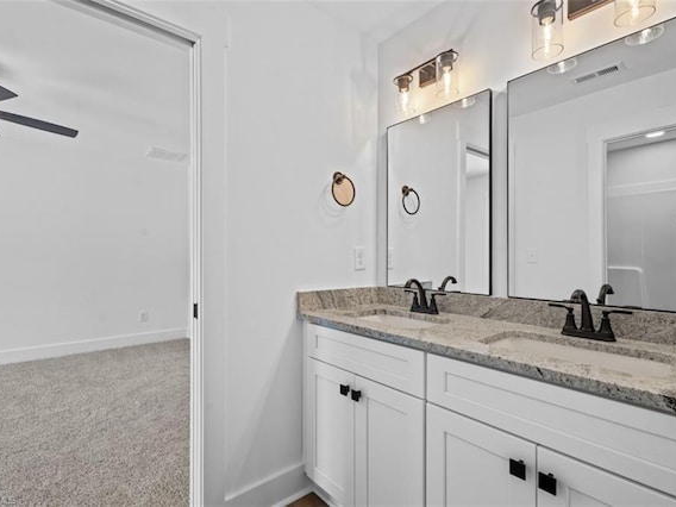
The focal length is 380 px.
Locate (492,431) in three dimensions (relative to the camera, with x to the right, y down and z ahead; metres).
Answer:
(0.45, 0.52, 1.08)

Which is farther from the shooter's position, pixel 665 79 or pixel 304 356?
pixel 304 356

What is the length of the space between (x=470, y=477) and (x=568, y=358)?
0.53 meters

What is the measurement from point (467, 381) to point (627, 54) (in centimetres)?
129

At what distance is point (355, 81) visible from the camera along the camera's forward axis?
2127 millimetres

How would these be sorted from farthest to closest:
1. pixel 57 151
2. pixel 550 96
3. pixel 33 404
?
1. pixel 57 151
2. pixel 33 404
3. pixel 550 96

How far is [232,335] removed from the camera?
65.3 inches

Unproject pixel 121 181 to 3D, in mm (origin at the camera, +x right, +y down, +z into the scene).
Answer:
(-2628, -878, 4659)

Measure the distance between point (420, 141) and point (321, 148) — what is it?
54cm

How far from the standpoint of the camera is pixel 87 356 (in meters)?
4.16

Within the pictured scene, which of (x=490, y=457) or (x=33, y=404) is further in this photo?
(x=33, y=404)

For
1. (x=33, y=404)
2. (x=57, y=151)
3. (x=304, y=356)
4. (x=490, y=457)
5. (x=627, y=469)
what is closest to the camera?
(x=627, y=469)

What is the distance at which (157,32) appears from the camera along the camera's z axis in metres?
1.52

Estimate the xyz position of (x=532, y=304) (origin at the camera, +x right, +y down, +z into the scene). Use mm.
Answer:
(816, 212, 1562)

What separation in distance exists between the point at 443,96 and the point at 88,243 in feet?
14.2

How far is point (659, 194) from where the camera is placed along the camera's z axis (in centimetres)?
127

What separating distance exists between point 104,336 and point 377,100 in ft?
13.8

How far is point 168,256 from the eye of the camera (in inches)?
198

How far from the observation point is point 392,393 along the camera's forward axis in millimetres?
1388

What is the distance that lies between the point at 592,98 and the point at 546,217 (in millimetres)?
475

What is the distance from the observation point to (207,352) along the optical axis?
159 centimetres

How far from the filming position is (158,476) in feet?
6.42

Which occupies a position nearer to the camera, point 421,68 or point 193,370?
point 193,370
